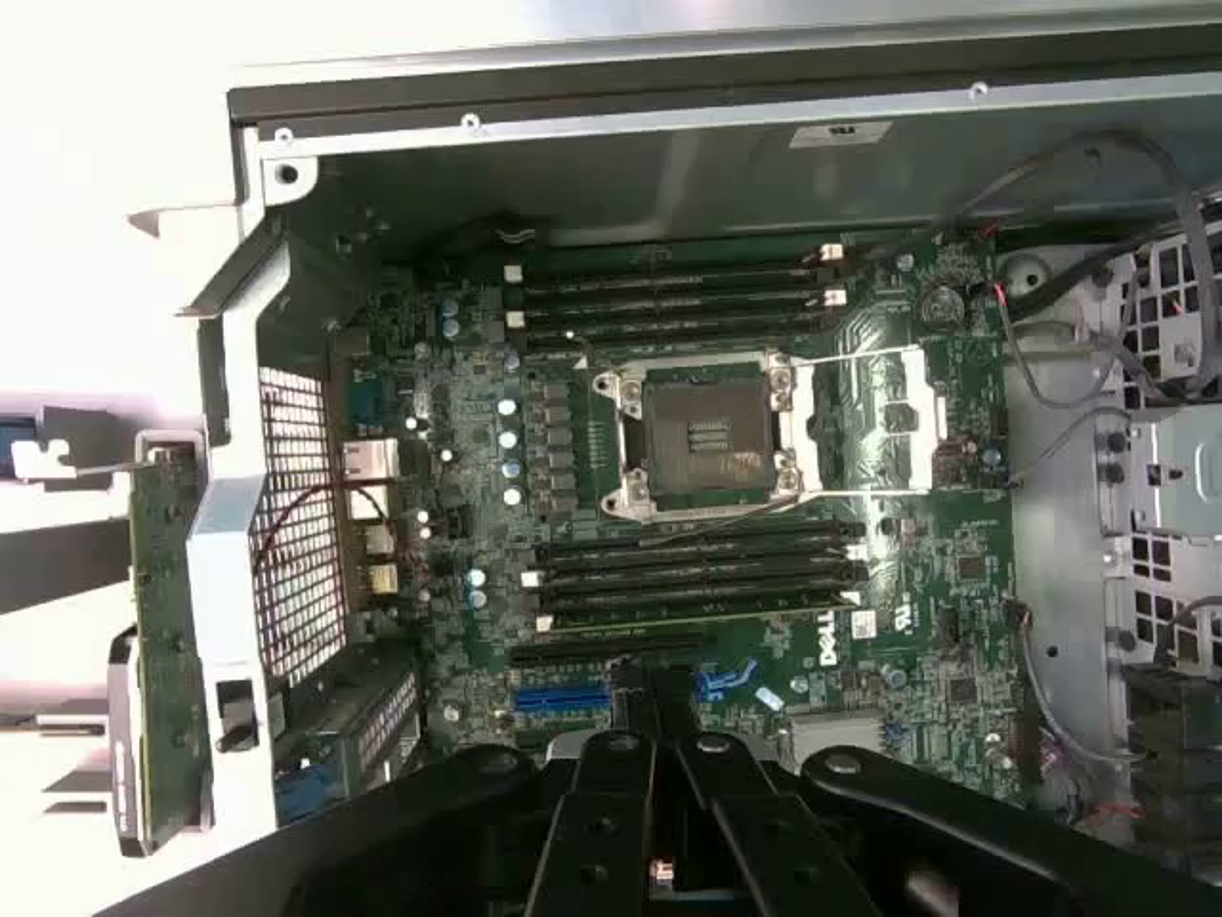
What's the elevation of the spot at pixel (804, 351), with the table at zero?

It's 18 millimetres up.

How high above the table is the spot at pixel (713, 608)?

It's 17 millimetres up.

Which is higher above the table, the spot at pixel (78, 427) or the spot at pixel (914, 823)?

The spot at pixel (914, 823) is higher.

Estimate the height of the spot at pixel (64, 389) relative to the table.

Its height is 0 millimetres.

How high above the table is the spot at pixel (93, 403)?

It's 0 millimetres up.

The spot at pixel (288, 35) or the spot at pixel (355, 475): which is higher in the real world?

The spot at pixel (288, 35) is higher.

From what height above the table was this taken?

The camera is at 367 millimetres.

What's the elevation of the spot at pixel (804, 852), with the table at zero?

Its height is 287 millimetres.

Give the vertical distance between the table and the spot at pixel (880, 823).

Its height is 270 millimetres.

